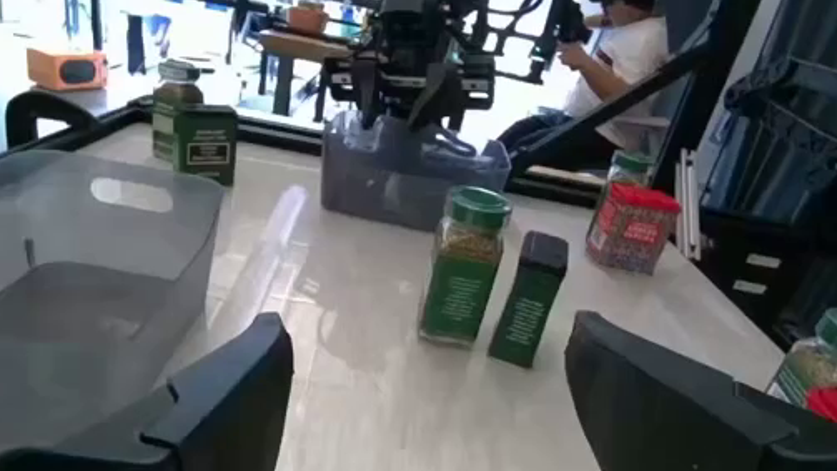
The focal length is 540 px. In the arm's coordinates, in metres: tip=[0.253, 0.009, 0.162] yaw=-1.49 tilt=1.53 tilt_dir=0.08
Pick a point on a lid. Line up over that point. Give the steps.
Lid: at (478, 207)
Going straight down, the gripper lands: below the image
Offset right in the image: about 0.067 m
Offset up in the image: about 0.263 m
Image right, in the arm's axes = (cos(yaw), sin(yaw)) = (cos(-1.49), sin(-1.49)) = (0.081, -0.997)
Image up, in the arm's axes = (-sin(yaw), cos(yaw)) = (0.997, 0.081)
Move = offset right * image right + offset up * image up = 0.067 * (0.081, -0.997) + 0.263 * (0.997, 0.081) = (0.268, -0.045) m
Target = tip + move = (0.253, 0.009) + (0.268, -0.045) = (0.521, -0.036) m
Length of the move = sqrt(0.268^2 + (-0.045)^2) = 0.272 m
Lined up already (within 0.02 m)? 0.272 >= 0.02, so no
